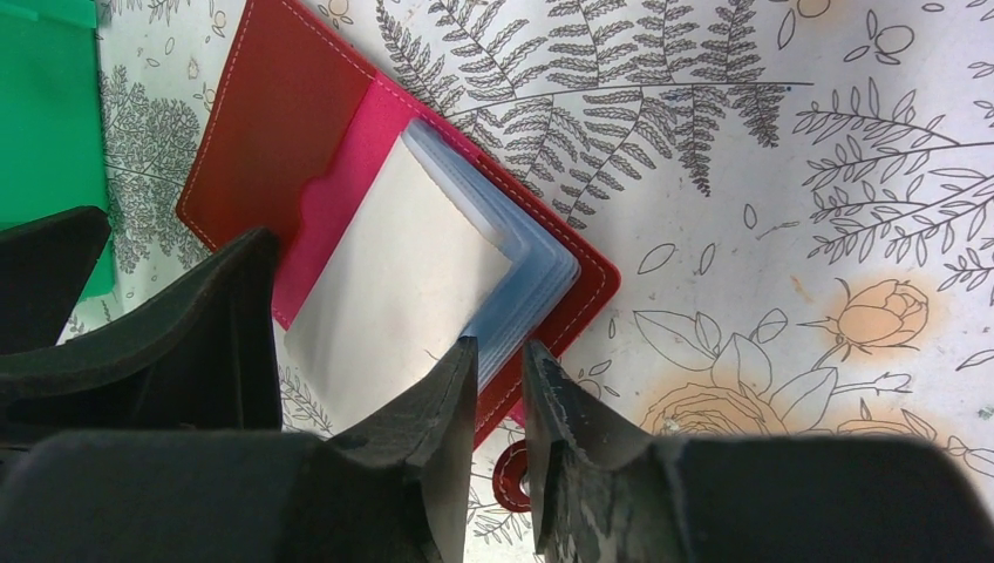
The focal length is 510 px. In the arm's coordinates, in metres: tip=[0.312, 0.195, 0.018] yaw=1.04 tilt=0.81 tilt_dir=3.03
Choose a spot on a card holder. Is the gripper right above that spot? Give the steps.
Card holder: at (312, 114)
Where the gripper would land: (500, 349)
Offset right in the picture ~ -0.075 m
Offset up in the picture ~ 0.075 m
Picture right, in the arm's axes = (cos(yaw), sin(yaw)) = (cos(1.04), sin(1.04)) = (0.506, 0.862)
Picture up, in the arm's axes = (-sin(yaw), cos(yaw)) = (-0.862, 0.506)
Move = offset right * picture right + offset up * picture up = -0.075 * (0.506, 0.862) + 0.075 * (-0.862, 0.506) = (-0.103, -0.027) m
New position = tip + move = (0.312, 0.195) + (-0.103, -0.027) = (0.209, 0.168) m
Length of the move = sqrt((-0.103)**2 + (-0.027)**2) = 0.106 m
Lined up (within 0.02 m)? 0.106 >= 0.02, so no
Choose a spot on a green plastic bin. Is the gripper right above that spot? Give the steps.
Green plastic bin: at (53, 181)
Where the gripper would land: (500, 349)
Offset right in the picture ~ -0.199 m
Offset up in the picture ~ 0.055 m
Picture right, in the arm's axes = (cos(yaw), sin(yaw)) = (cos(1.04), sin(1.04)) = (0.506, 0.862)
Picture up, in the arm's axes = (-sin(yaw), cos(yaw)) = (-0.862, 0.506)
Move = offset right * picture right + offset up * picture up = -0.199 * (0.506, 0.862) + 0.055 * (-0.862, 0.506) = (-0.148, -0.144) m
New position = tip + move = (0.312, 0.195) + (-0.148, -0.144) = (0.164, 0.051) m
Length of the move = sqrt((-0.148)**2 + (-0.144)**2) = 0.206 m
Lined up (within 0.02 m)? 0.206 >= 0.02, so no
